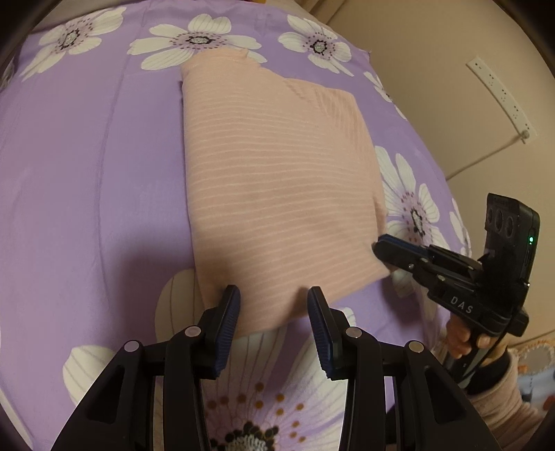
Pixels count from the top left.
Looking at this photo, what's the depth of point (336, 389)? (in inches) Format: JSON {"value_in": 4.4}
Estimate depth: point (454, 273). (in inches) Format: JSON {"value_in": 4.7}
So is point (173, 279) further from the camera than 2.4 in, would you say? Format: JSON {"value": true}
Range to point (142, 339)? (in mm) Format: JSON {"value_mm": 81}
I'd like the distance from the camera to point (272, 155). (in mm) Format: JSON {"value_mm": 129}
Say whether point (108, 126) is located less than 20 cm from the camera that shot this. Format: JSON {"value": true}
